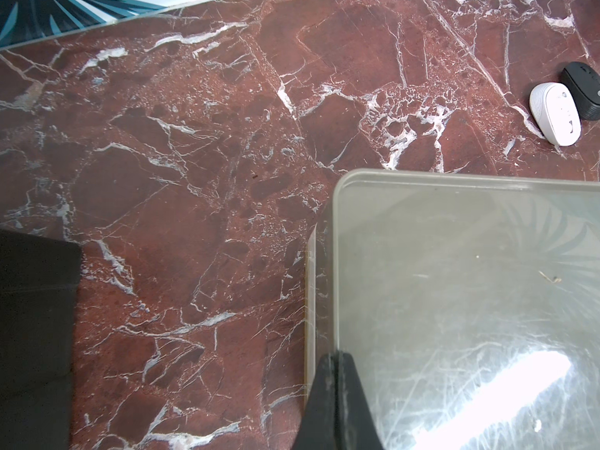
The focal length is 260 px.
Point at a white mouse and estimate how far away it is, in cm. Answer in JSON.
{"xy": [552, 103], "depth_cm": 38.5}
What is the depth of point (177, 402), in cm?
26.4
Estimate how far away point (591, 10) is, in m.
0.483
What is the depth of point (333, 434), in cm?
6.8
